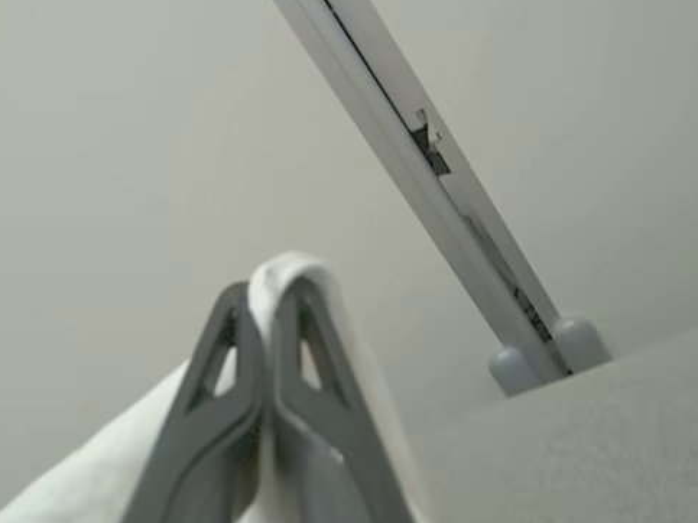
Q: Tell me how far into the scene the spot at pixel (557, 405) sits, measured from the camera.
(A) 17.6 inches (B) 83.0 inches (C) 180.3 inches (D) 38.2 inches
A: A
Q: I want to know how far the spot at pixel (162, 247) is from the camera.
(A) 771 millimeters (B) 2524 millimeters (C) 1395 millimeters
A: A
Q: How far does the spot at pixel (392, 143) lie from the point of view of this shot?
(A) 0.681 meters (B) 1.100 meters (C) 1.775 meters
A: A
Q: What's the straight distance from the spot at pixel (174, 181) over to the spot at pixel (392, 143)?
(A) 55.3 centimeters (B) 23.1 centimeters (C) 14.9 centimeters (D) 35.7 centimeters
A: B
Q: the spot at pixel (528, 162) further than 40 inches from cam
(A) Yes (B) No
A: B
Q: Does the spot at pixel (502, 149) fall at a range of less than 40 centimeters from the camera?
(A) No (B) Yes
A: A
